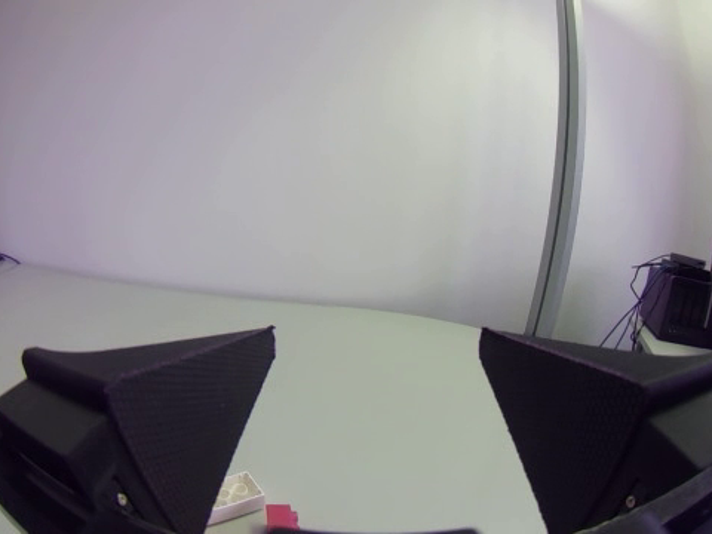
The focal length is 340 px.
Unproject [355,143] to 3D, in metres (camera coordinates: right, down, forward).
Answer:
(-0.004, -0.287, 0.749)

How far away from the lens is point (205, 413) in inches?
2.75

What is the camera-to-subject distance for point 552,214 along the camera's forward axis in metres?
0.644

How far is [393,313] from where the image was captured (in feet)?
2.628

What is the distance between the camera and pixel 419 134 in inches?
30.19

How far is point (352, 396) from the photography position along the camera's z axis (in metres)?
0.430

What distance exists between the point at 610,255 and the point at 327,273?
1.003 metres

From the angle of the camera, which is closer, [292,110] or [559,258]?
[559,258]

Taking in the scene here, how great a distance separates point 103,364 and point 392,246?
0.784 m

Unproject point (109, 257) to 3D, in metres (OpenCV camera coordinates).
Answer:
(-0.640, -0.015, 0.702)

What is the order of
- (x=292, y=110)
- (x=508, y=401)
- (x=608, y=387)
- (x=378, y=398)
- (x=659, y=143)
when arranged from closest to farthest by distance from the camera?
(x=608, y=387), (x=508, y=401), (x=378, y=398), (x=292, y=110), (x=659, y=143)

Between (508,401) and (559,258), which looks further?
(559,258)

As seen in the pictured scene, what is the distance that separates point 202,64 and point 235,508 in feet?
2.769

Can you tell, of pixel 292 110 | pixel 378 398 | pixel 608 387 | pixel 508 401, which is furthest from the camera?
pixel 292 110

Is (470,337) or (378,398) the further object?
(470,337)

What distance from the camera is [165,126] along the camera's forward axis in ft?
2.179

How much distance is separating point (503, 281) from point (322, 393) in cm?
66.5

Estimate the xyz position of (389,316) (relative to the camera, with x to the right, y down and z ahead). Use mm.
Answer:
(76, 114, 768)

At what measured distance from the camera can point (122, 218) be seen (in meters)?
0.690

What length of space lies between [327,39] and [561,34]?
1.889ft

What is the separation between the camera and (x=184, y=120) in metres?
0.670

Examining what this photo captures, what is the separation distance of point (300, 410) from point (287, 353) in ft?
0.509

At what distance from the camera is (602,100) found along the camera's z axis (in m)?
0.844
